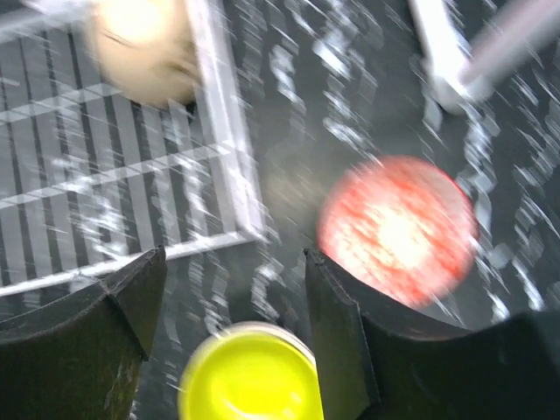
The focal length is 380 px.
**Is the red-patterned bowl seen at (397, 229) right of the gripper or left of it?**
That's right.

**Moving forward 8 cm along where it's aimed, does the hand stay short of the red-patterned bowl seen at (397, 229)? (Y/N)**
Y.

